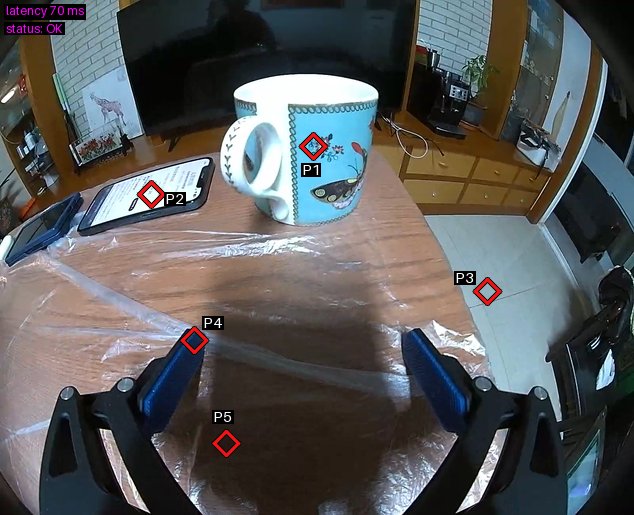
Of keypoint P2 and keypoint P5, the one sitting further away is keypoint P2.
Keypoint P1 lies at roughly 111 millimetres from the camera.
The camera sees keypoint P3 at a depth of 1014 millimetres.
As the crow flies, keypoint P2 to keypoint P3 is 1390 millimetres.
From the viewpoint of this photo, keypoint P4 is 100 millimetres away.
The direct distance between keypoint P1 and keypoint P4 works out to 108 millimetres.
